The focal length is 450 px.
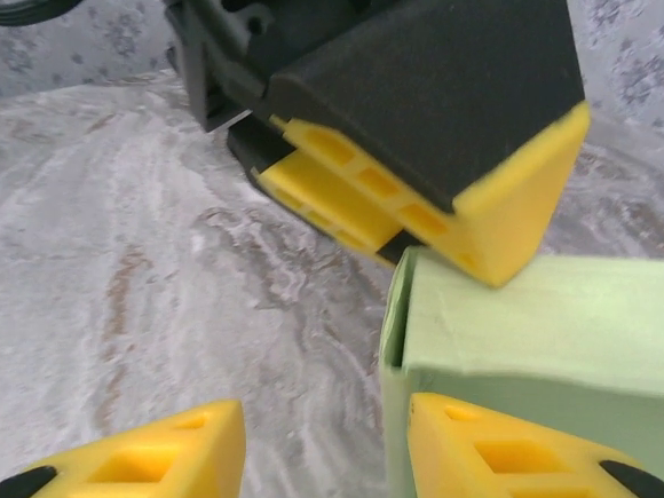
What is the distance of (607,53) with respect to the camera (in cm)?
47.2

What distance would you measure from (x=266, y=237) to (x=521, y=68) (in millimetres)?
215

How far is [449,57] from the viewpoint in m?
0.078

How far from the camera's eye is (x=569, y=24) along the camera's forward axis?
0.085m

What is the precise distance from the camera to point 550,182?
9.1 cm

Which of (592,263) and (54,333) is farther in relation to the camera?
(54,333)

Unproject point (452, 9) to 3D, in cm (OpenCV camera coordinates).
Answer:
(2.1, -4.2, 7.7)

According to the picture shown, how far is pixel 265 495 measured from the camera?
16.3 centimetres

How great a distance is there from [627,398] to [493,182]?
0.048 metres

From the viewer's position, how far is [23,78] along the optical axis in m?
0.475

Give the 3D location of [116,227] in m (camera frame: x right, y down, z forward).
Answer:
(-0.138, -0.014, 0.282)

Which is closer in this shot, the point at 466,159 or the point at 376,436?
the point at 466,159

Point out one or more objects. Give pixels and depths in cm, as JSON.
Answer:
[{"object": "box", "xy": [548, 329], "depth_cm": 9.5}]

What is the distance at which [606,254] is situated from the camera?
0.932 feet

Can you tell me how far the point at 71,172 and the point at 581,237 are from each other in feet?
1.206

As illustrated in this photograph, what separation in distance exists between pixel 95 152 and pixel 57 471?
0.351 meters

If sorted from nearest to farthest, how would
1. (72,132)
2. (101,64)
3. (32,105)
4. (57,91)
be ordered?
(72,132) < (32,105) < (57,91) < (101,64)

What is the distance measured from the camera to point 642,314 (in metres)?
0.097
